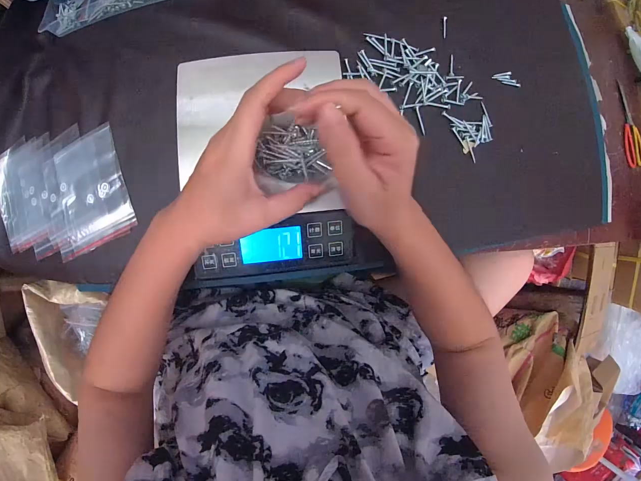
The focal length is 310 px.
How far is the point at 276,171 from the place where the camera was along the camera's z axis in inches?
9.77

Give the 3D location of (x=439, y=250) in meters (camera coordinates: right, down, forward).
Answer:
(0.104, 0.009, 0.257)

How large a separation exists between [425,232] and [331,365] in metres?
0.169

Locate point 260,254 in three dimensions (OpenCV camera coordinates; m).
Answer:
(-0.059, 0.014, 0.299)

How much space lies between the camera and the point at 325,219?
0.298m

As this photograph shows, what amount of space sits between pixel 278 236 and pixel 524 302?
2.156ft

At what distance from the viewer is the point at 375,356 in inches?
11.58

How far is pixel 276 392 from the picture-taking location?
0.255 metres

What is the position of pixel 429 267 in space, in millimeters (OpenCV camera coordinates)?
(92, 23, 249)

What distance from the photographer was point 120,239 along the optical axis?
282 mm

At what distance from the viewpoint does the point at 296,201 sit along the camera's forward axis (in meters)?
0.223

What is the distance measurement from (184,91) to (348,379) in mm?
317

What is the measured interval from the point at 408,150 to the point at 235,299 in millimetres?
287

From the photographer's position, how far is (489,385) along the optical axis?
24.4cm

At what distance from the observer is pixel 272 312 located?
37.3 cm

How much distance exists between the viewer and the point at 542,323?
22.03 inches

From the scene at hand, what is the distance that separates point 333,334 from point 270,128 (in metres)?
0.225
